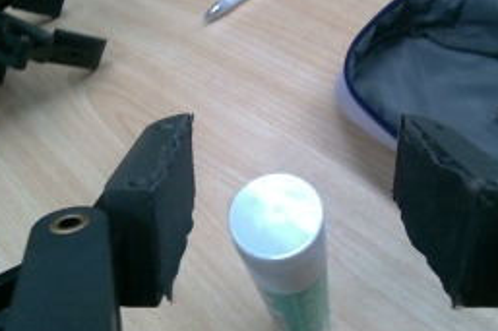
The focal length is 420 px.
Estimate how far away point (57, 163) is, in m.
0.26
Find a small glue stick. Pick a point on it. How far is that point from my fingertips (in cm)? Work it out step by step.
Where the fingertips would meet: pixel (294, 144), depth ≈ 11.2 cm
Small glue stick: pixel (278, 213), depth ≈ 12.7 cm
Forward = object depth - fingertip depth = 12.7 - 11.2 = 1.5 cm
Right of the fingertips ≈ -0.4 cm
Down from the fingertips ≈ 2.2 cm
Total distance = sqrt(forward^2 + right^2 + down^2) = sqrt(1.5^2 + (-0.4)^2 + 2.2^2) = 2.7 cm
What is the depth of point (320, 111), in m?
0.26
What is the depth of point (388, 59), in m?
0.26
